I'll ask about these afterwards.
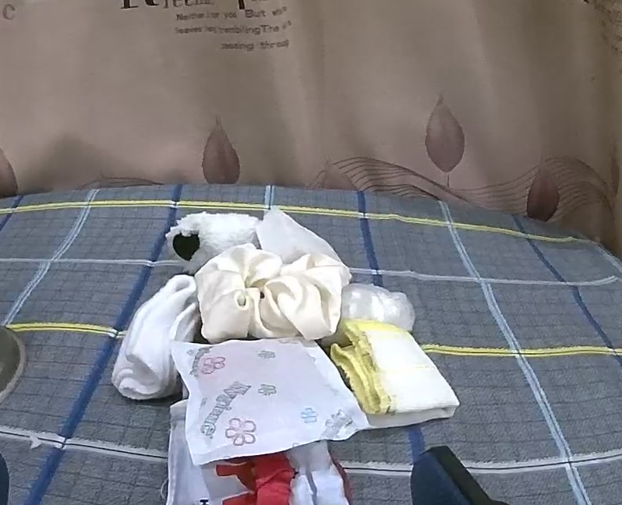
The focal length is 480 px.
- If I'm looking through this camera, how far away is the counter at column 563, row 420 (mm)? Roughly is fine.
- 285 mm.
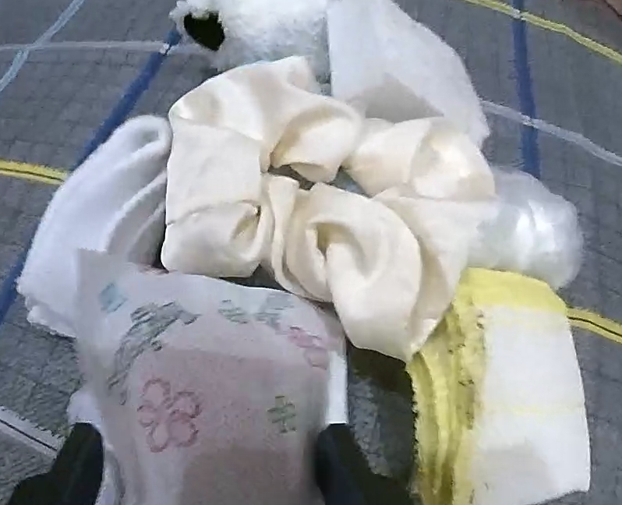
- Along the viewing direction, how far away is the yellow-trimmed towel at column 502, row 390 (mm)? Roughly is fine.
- 128 mm.
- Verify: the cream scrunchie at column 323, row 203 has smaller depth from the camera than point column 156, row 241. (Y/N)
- Y.
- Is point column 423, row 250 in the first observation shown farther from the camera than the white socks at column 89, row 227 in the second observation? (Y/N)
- Y.
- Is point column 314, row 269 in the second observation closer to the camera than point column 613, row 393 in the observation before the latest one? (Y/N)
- Y.
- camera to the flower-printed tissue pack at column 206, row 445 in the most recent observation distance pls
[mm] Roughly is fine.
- 96 mm.
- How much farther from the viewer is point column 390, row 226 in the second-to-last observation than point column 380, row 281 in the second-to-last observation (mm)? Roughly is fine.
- 94 mm.
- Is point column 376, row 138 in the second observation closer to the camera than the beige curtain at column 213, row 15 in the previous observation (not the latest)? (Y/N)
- Y.
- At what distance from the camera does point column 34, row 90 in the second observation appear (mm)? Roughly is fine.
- 243 mm.
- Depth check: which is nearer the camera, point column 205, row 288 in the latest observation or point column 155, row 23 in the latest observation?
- Point column 205, row 288 in the latest observation.
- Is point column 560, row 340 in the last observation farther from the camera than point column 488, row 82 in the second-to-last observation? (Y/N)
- N.
